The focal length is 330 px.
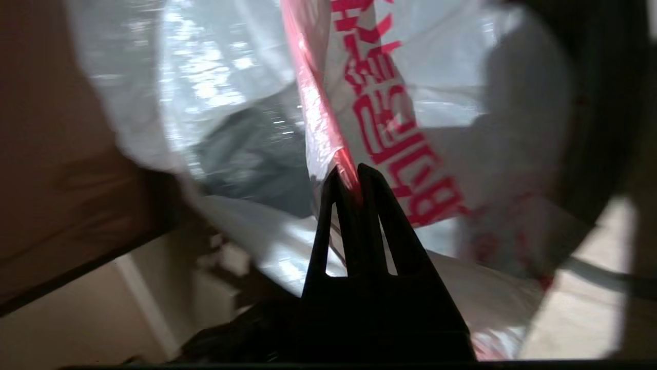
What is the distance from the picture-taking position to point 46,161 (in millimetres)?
564

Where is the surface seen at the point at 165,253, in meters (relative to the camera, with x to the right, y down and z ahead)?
(-0.461, 0.187, 0.937)

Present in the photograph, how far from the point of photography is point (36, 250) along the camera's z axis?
59.4 centimetres

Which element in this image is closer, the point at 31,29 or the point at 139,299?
the point at 31,29

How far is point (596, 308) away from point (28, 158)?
84.3cm

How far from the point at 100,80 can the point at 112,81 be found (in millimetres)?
12

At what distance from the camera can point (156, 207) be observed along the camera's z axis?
79.5 centimetres

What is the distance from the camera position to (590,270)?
0.36m

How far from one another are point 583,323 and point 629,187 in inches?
7.03

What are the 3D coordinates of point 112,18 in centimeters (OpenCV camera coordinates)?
(-26.0, -20.5, 39.7)

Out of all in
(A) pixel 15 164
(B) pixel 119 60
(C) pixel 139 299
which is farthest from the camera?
(C) pixel 139 299

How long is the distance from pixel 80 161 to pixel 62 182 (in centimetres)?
4.6

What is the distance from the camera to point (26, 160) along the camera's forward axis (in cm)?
54.0

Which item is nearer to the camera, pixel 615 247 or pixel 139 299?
pixel 615 247

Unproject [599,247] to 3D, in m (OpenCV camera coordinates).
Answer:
(0.295, 0.065, 0.353)

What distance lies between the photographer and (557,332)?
412 millimetres

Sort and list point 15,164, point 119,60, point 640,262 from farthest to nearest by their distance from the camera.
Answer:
point 15,164
point 119,60
point 640,262

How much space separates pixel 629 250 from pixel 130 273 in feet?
3.81

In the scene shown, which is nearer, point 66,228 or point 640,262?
point 640,262

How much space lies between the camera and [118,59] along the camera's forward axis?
42.1 centimetres

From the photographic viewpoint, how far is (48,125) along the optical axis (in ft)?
1.82

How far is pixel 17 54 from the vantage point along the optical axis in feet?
1.65

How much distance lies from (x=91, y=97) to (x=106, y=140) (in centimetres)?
8.6
